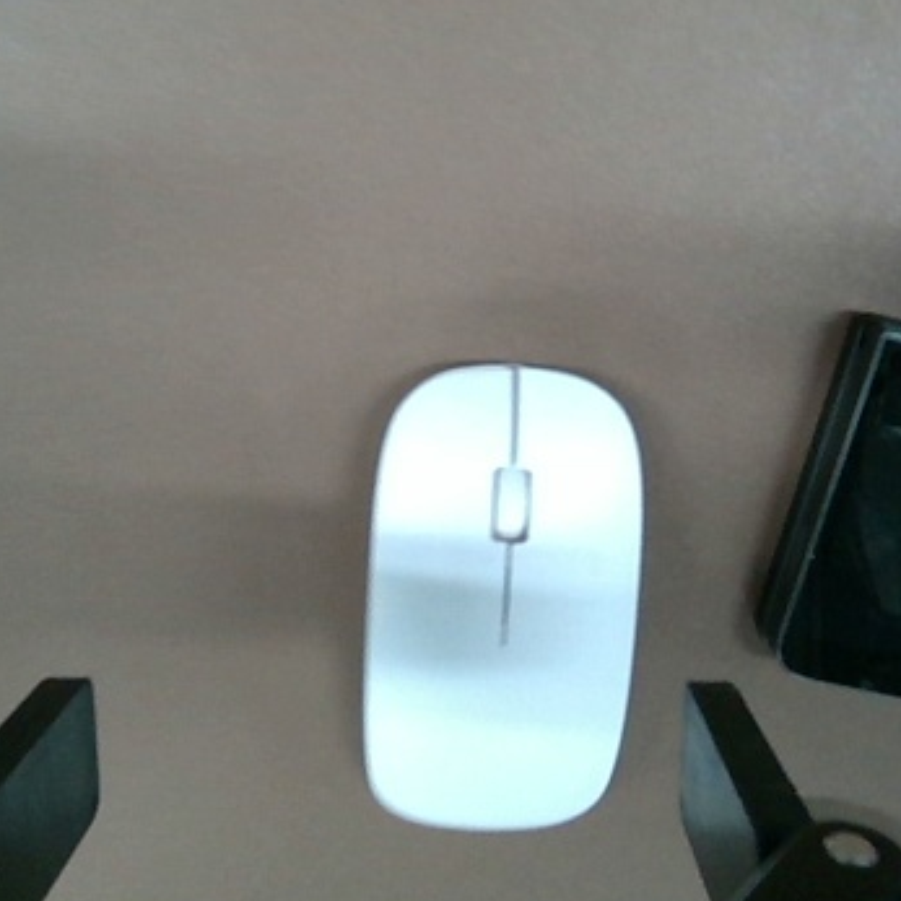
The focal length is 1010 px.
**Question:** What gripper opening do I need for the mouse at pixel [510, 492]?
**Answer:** 0.056 m

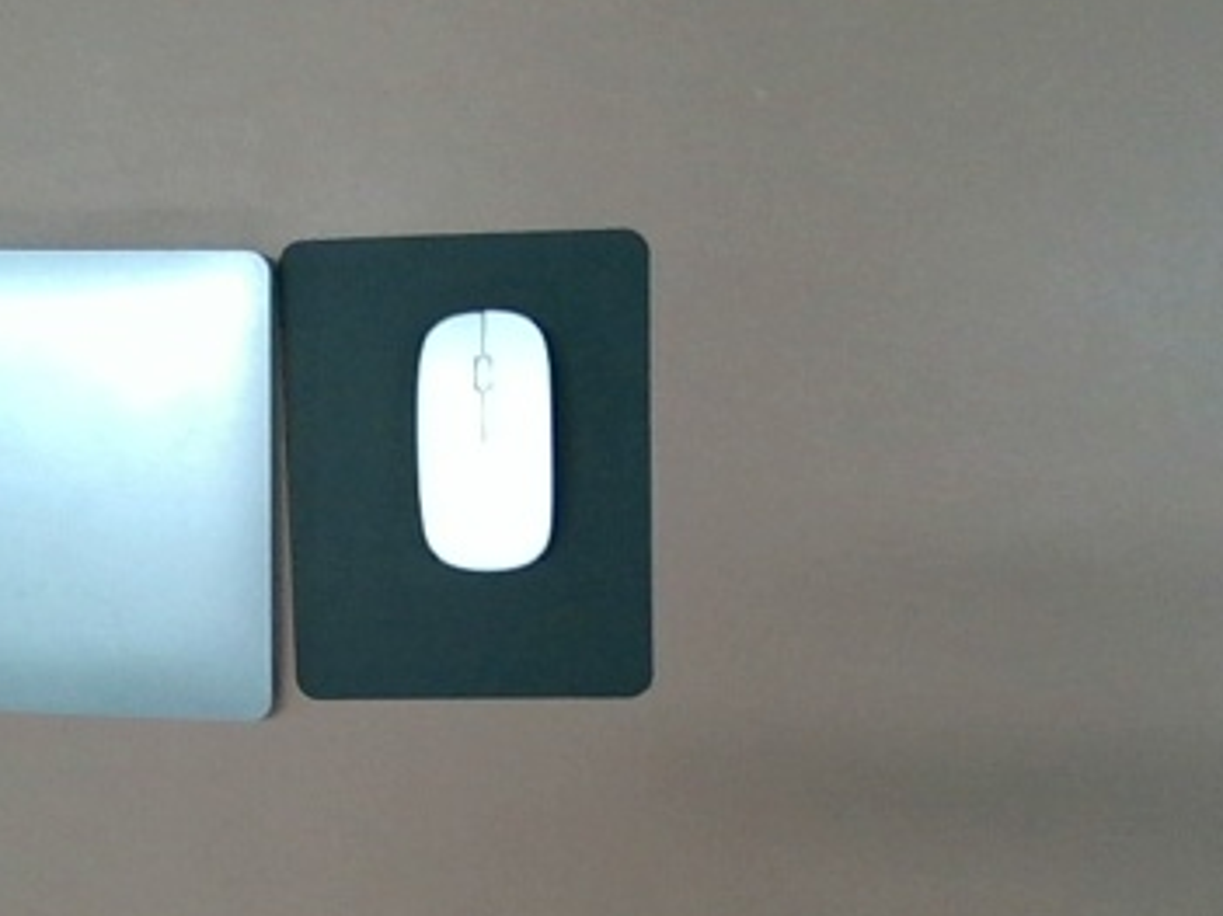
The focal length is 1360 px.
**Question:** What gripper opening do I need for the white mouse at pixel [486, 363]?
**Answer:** 0.058 m

